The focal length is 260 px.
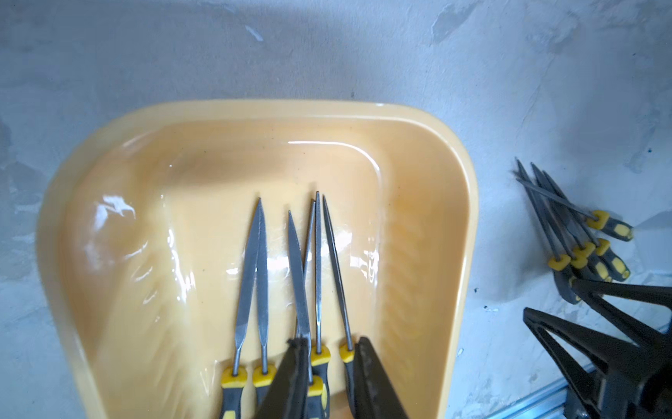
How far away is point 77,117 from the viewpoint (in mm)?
122

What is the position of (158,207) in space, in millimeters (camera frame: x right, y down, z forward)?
(-96, -1, 140)

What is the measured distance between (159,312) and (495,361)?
0.317m

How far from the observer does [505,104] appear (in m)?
0.191

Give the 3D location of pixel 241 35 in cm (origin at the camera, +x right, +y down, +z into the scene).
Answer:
(-4.8, -8.4, 13.2)

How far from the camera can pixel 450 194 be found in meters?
0.127

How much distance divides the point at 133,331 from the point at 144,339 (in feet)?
0.044

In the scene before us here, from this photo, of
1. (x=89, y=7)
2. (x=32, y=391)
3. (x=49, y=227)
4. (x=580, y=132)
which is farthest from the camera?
(x=580, y=132)

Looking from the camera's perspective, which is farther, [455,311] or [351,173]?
[351,173]

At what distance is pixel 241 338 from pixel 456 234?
14.7 centimetres

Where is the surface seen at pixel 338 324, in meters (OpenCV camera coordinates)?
(0.002, 0.081, 0.197)

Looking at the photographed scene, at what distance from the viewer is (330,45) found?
5.70 inches

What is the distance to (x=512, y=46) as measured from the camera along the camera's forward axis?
0.179 meters

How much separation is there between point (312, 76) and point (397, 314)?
0.158m

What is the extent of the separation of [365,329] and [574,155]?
0.229m

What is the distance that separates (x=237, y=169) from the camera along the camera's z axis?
147mm

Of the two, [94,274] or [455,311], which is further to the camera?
[455,311]

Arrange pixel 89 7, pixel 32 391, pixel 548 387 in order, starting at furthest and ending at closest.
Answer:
pixel 548 387 > pixel 32 391 > pixel 89 7

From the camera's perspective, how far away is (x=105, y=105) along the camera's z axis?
12.4 cm

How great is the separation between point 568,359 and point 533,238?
93 millimetres

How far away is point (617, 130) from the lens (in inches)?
9.15

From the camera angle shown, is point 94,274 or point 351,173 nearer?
point 94,274

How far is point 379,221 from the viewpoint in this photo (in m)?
0.182
